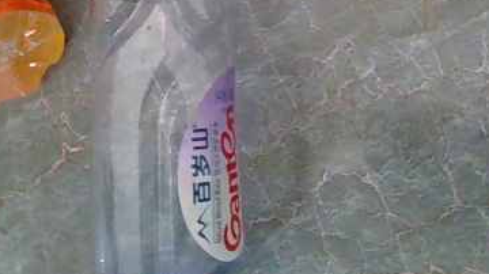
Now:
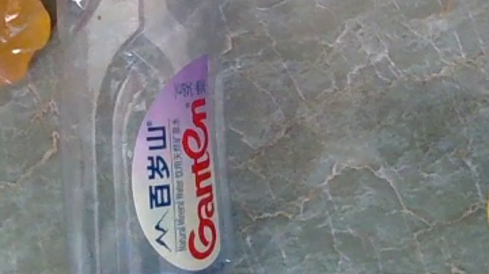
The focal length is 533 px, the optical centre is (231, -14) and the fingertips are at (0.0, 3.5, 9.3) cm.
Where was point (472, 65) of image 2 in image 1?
[448, 80]
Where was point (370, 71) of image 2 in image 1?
[358, 85]
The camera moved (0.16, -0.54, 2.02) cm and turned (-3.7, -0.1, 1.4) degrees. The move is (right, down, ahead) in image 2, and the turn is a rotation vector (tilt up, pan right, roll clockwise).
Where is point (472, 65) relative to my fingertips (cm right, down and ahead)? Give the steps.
In image 1: (448, 80)
Lens distortion: small
Without the rotation = (448, 80) rotated by (3.7, 0.1, -1.4) degrees = (449, 40)
Disparity in y = 40 - 65 = -25 px
Pixels from centre = 40 - (-14) = 54 px
Depth = (focal length × move down - pixels from centre × move ahead) / disparity = (533 × (-0.54) - 54 × 2.02) / (-25) = (-287.82 - 109.08) / (-25) = -396.9 / (-25) = 15.9 cm
Right of the camera = (x - centre x) × depth / focal length = (472 - 231) × 15.9 / 533 = 7.2 cm
Down from the camera = (y - centre y) × depth / focal length = (65 - (-14)) × 15.9 / 533 = 2.4 cm
From the fingertips = (right, down, depth) - fingertips = (7.2, 2.4, 15.9) - (0.0, 3.5, 9.3) = (7.2, -1.1, 6.6) cm
Between the fingers? no
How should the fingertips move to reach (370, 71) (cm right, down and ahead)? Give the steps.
In image 1: (358, 85)
Lens distortion: small
Without the rotation = (358, 85) rotated by (3.7, 0.1, -1.4) degrees = (360, 47)
Disparity in y = 47 - 71 = -24 px
Pixels from centre = 47 - (-14) = 61 px
Depth = (focal length × move down - pixels from centre × move ahead) / disparity = (533 × (-0.54) - 61 × 2.02) / (-24) = (-287.82 - 123.22) / (-24) = -411.04 / (-24) = 17.1 cm
Right of the camera = (x - centre x) × depth / focal length = (370 - 231) × 17.1 / 533 = 4.5 cm
Down from the camera = (y - centre y) × depth / focal length = (71 - (-14)) × 17.1 / 533 = 2.7 cm
From the fingertips = (right, down, depth) - fingertips = (4.5, 2.7, 17.1) - (0.0, 3.5, 9.3) = (4.5, -0.8, 7.8) cm
Between the fingers? no
